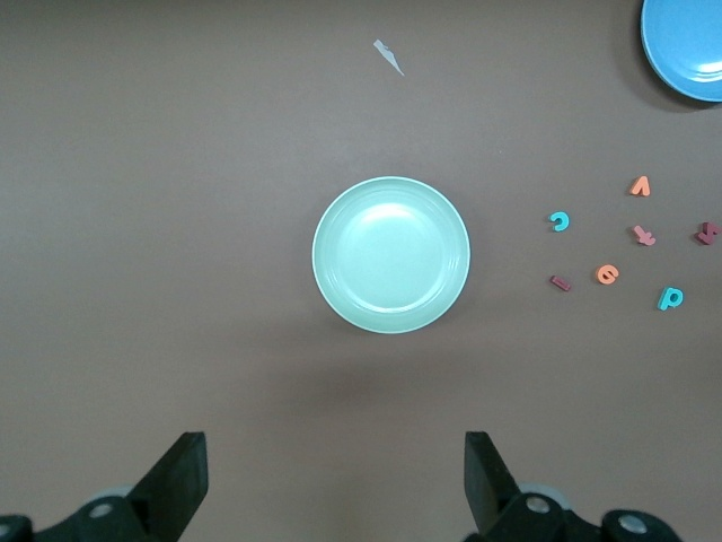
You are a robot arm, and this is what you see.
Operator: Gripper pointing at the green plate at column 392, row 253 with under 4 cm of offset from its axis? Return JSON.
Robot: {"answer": false}
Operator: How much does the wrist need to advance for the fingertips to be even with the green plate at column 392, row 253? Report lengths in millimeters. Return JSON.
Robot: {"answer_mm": 408}
